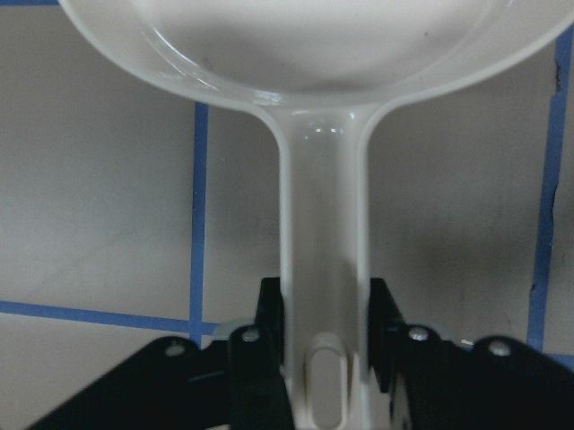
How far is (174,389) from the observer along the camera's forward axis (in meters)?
0.095

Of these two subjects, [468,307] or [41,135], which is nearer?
[468,307]

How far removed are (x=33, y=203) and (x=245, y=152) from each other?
17.1 cm

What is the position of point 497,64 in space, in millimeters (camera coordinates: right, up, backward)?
(73, 53, -146)

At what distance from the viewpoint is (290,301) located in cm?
14.1

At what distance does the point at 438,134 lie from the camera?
282mm

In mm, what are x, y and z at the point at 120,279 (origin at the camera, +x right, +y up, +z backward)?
(-129, -50, -315)

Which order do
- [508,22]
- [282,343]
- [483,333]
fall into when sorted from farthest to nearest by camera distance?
[483,333] > [508,22] > [282,343]

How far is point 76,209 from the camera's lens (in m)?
0.317

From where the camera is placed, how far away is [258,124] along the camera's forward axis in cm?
29.8

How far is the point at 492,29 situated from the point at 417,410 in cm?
15.4

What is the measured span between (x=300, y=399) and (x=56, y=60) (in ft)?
1.013

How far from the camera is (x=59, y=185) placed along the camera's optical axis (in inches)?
12.52

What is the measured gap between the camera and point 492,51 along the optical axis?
0.156 metres

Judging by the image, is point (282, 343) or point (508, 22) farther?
point (508, 22)

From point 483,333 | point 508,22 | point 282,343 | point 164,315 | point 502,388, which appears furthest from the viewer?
point 164,315

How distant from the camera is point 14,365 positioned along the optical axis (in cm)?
32.4

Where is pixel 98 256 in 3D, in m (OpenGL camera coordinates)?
(-0.147, -0.033, -0.316)

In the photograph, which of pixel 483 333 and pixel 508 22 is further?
pixel 483 333

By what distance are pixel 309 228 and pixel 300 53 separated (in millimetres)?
85

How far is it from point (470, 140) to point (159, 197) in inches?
8.86

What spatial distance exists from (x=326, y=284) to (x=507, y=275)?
18.2 cm

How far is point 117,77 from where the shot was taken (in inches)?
12.27
